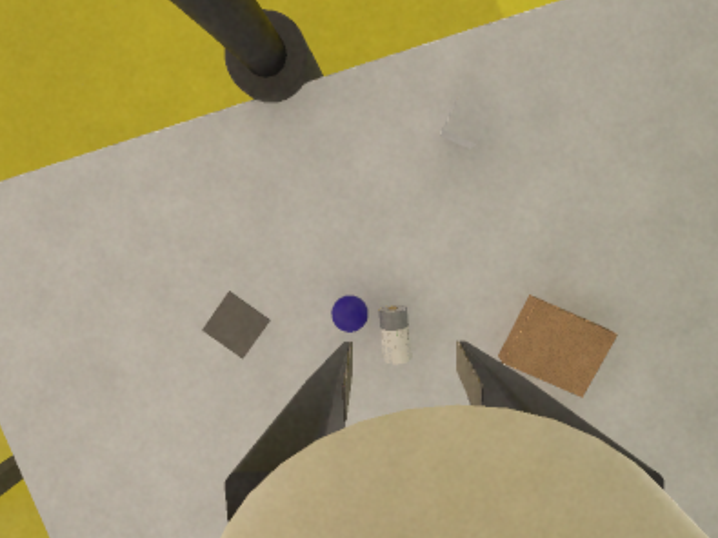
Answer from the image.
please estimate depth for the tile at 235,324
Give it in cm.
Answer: 50.6 cm
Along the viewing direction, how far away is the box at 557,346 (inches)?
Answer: 18.0 in
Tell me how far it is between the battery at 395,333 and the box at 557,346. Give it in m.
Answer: 0.183 m
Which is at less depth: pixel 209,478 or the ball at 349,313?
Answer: the ball at 349,313
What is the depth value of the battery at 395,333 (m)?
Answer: 0.462 m
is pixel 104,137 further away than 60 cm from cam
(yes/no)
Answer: yes
